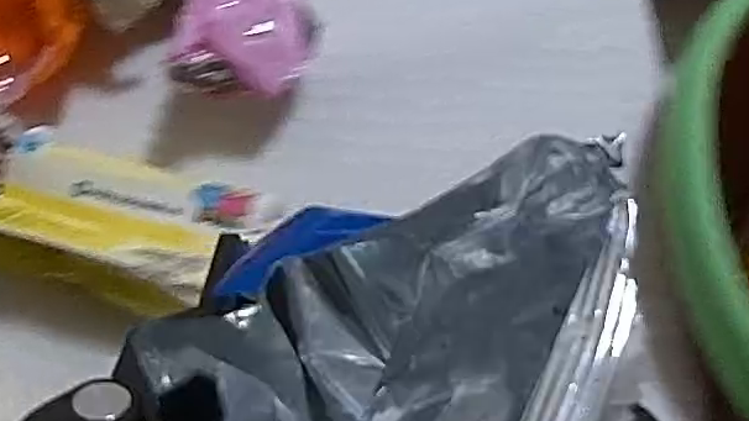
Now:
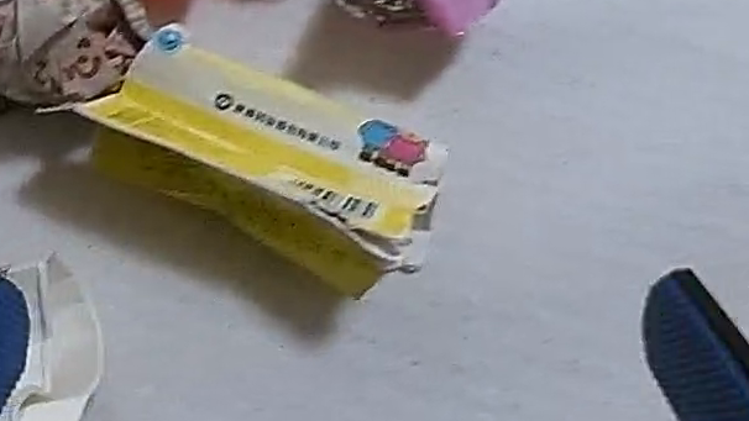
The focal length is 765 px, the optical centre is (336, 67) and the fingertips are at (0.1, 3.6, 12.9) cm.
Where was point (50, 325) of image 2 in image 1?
out of view
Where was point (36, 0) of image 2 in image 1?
out of view
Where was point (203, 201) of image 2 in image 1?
[73, 278]
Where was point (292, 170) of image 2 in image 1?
[141, 240]
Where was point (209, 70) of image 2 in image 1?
[67, 163]
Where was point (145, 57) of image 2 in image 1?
[13, 161]
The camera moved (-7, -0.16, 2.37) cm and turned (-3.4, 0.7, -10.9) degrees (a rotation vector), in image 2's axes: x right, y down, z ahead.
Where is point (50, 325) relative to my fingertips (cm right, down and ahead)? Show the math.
In image 1: out of view, so can't triangulate
Depth by eye ≈ 23.2 cm
Right of the camera ≈ -9.6 cm
Down from the camera ≈ 8.6 cm
From the fingertips = (right, down, depth) - fingertips = (-9.6, 8.6, 23.2) - (0.1, 3.6, 12.9) = (-9.7, 5.0, 10.3) cm
If I closed now, would that point be between the fingertips? no
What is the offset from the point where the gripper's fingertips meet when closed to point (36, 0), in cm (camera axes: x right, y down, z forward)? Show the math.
In image 1: out of view, so can't triangulate
Depth by eye ≈ 26.0 cm
Right of the camera ≈ -10.8 cm
Down from the camera ≈ -2.4 cm
From the fingertips = (right, down, depth) - fingertips = (-10.8, -2.4, 26.0) - (0.1, 3.6, 12.9) = (-10.9, -6.0, 13.1) cm
If I closed now, would that point be between the fingertips? no
